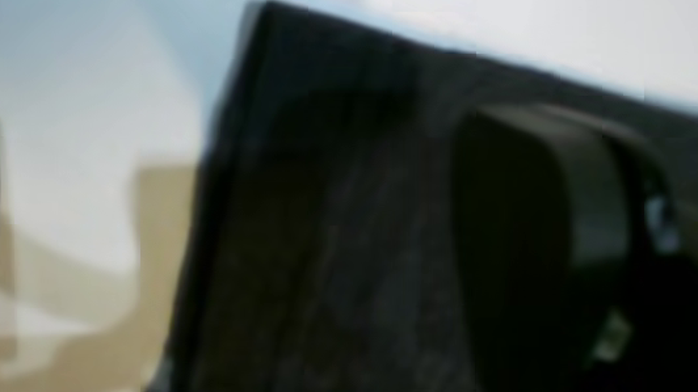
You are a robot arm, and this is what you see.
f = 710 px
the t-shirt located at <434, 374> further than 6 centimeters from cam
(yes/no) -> Yes
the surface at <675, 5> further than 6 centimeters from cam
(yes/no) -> Yes
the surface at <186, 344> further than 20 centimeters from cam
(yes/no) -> No
